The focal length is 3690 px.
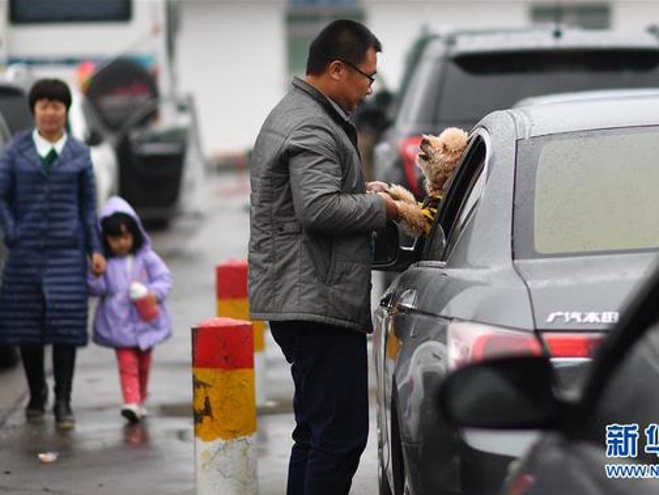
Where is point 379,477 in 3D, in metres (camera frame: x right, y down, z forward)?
(0.18, 0.82, 13.20)

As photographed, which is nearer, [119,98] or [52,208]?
[52,208]

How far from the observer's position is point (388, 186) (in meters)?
12.8

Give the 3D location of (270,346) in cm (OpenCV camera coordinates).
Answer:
(-39, 65, 2438)

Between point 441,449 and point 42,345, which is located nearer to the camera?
point 441,449

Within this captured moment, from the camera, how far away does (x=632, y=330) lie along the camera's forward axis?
6212mm

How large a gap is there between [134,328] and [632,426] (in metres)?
12.7

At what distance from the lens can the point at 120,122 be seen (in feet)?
143

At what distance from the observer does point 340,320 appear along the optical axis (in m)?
11.7

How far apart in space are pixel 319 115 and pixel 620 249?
7.99ft

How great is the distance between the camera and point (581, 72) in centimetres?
2232

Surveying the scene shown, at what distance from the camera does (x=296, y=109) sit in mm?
11970

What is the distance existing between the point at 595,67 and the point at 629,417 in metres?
16.0

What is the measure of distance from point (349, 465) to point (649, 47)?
409 inches

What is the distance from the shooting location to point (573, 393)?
335 inches

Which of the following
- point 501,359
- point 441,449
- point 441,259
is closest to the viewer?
point 501,359

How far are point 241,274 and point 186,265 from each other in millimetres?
16578

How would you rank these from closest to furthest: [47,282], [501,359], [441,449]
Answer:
[501,359]
[441,449]
[47,282]

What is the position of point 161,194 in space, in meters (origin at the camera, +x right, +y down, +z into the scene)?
(-1.95, -0.61, 42.79)

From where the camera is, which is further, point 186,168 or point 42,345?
point 186,168

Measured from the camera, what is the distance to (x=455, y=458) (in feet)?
29.5

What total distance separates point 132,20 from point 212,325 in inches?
1275

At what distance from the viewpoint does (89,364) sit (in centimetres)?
2320
